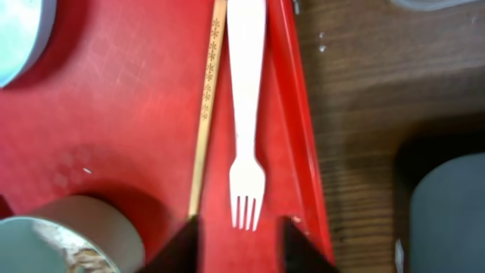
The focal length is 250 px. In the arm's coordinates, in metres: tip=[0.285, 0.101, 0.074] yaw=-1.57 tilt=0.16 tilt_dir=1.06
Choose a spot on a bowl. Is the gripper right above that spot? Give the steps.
Bowl: pixel (27, 15)
Where the gripper would land: (256, 149)
Gap right in the picture ~ -0.153 m
Gap up in the picture ~ 0.083 m
Picture right, in the arm's axes = (cos(yaw), sin(yaw)) = (cos(-1.57), sin(-1.57)) = (0.001, -1.000)
Picture up, in the arm's axes = (-sin(yaw), cos(yaw)) = (1.000, 0.001)
Move = gap right * picture right + gap up * picture up = -0.153 * (0.001, -1.000) + 0.083 * (1.000, 0.001) = (0.083, 0.153) m
Target = tip + move = (0.285, 0.101) + (0.083, 0.153) = (0.368, 0.254) m
Length of the move = sqrt(0.083**2 + 0.153**2) = 0.174 m
Lined up (within 0.02 m)? 0.174 >= 0.02, so no
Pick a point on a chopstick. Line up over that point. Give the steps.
Chopstick: pixel (217, 25)
Where the gripper would land: (256, 149)
Gap right in the picture ~ -0.026 m
Gap up in the picture ~ 0.077 m
Picture right, in the arm's axes = (cos(yaw), sin(yaw)) = (cos(-1.57), sin(-1.57)) = (0.001, -1.000)
Picture up, in the arm's axes = (-sin(yaw), cos(yaw)) = (1.000, 0.001)
Move = gap right * picture right + gap up * picture up = -0.026 * (0.001, -1.000) + 0.077 * (1.000, 0.001) = (0.077, 0.026) m
Target = tip + move = (0.285, 0.101) + (0.077, 0.026) = (0.362, 0.127) m
Length of the move = sqrt(0.077**2 + 0.026**2) = 0.081 m
Lined up before the move (within 0.02 m)? 0.081 >= 0.02, so no
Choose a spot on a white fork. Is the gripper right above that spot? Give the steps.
White fork: pixel (246, 10)
Where the gripper would land: (256, 149)
Gap right in the picture ~ -0.008 m
Gap up in the picture ~ 0.084 m
Picture right, in the arm's axes = (cos(yaw), sin(yaw)) = (cos(-1.57), sin(-1.57)) = (0.001, -1.000)
Picture up, in the arm's axes = (-sin(yaw), cos(yaw)) = (1.000, 0.001)
Move = gap right * picture right + gap up * picture up = -0.008 * (0.001, -1.000) + 0.084 * (1.000, 0.001) = (0.084, 0.008) m
Target = tip + move = (0.285, 0.101) + (0.084, 0.008) = (0.369, 0.109) m
Length of the move = sqrt(0.084**2 + 0.008**2) = 0.084 m
Lined up (within 0.02 m)? 0.084 >= 0.02, so no
